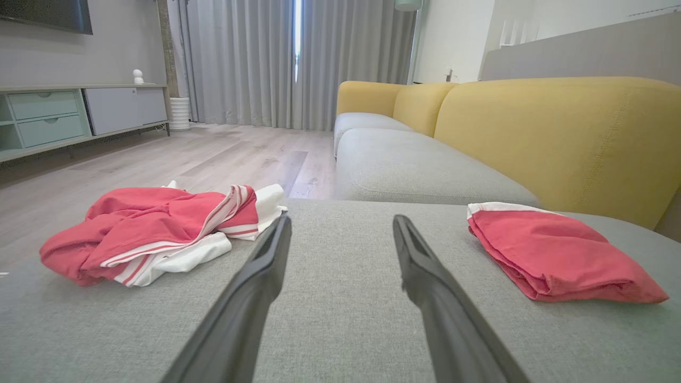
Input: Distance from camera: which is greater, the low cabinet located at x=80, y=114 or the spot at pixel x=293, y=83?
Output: The spot at pixel x=293, y=83.
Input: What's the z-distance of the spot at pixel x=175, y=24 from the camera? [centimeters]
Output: 312.5 centimeters.
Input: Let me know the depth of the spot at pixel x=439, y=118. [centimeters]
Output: 162.0 centimeters.
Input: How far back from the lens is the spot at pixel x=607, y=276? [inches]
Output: 10.0 inches.
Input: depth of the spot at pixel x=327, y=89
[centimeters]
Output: 355.7 centimeters.
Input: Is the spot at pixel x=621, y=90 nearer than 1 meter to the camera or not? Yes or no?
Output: Yes.
